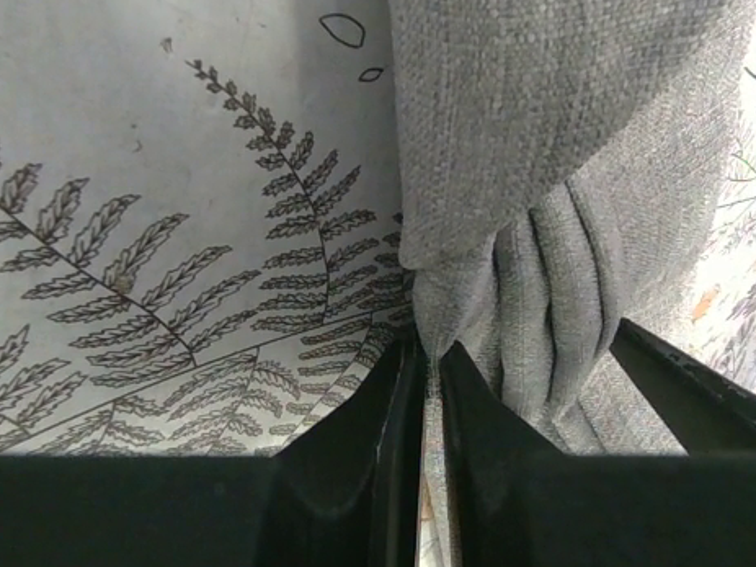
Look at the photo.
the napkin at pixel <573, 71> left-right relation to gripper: Right
